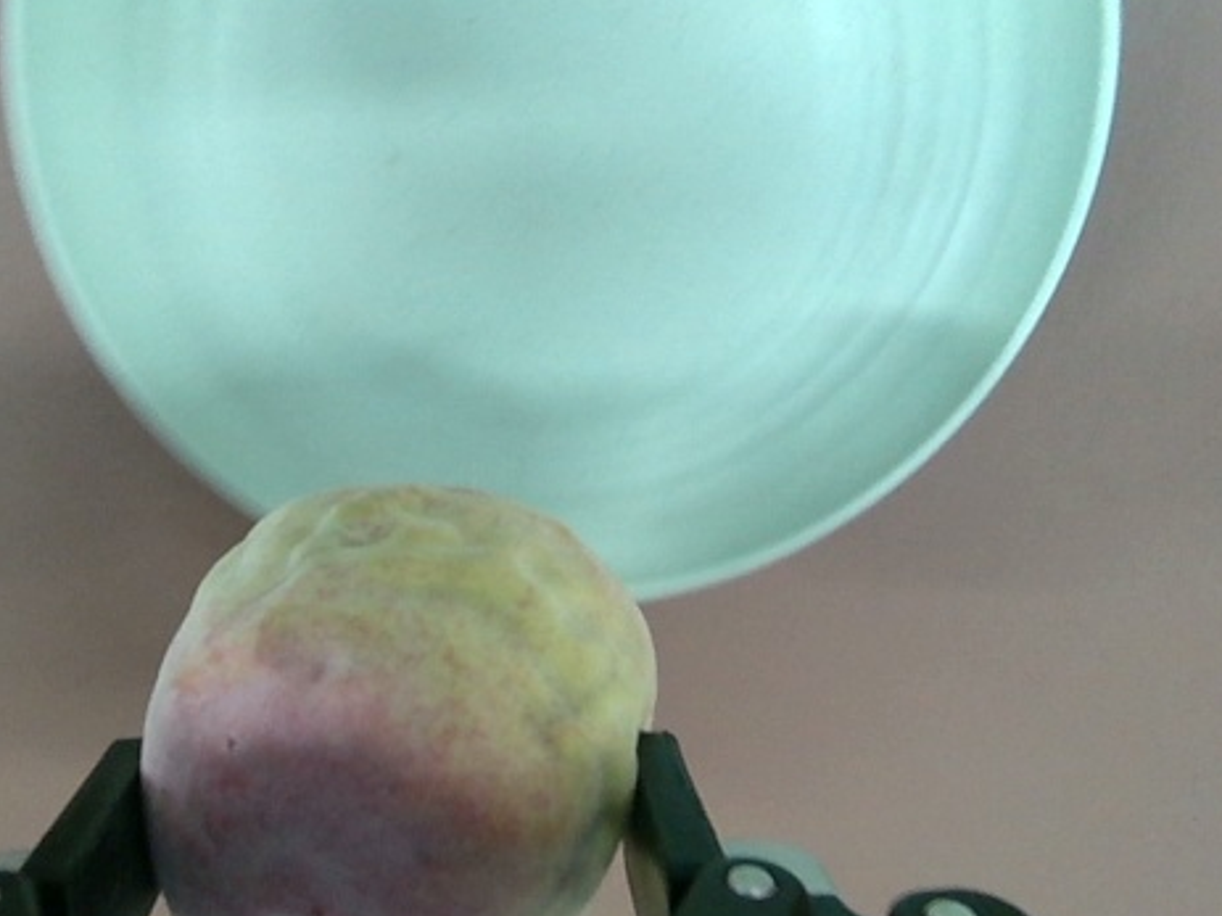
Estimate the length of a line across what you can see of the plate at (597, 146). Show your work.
True size ~ 22.5 cm
Edges: (22, 182), (1093, 182)
Size in the image = 1093 - 22 = 1071 px
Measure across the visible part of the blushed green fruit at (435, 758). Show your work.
True size ~ 6.5 cm
Edges: (143, 758), (634, 758)
Size in the image = 634 - 143 = 491 px
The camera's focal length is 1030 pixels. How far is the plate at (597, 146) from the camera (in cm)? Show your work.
Distance from the camera = focal length * true size / size in the image = 1030 * 22.5 / 1071 = 21.6 cm
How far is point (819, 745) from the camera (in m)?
0.284
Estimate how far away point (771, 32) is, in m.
0.209
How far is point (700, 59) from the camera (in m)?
0.214
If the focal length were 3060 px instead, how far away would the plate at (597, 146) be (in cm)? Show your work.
Distance from the camera = focal length * true size / size in the image = 3060 * 22.5 / 1071 = 64.3 cm
